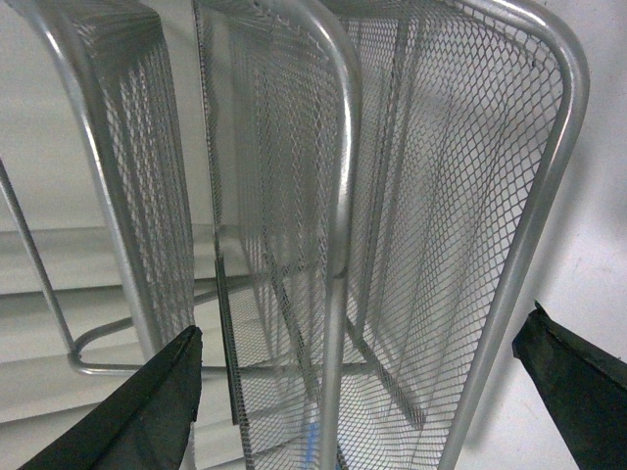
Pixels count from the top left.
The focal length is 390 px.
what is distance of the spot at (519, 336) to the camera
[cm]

The spot at (519, 336) sits about 10.6 centimetres away.

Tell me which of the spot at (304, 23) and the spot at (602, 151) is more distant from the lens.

The spot at (602, 151) is more distant.

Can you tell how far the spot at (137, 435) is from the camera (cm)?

Maybe 7.0 centimetres.

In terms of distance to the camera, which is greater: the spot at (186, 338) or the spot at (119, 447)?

That's the spot at (186, 338).

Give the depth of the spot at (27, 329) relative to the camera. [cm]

I'd estimate 42.5 centimetres.

